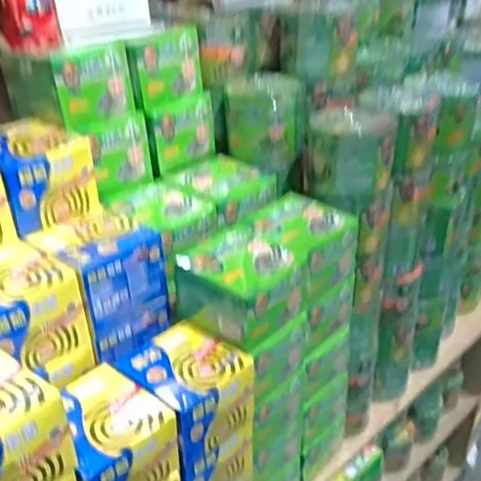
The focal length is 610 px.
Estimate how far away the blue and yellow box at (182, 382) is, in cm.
85.6
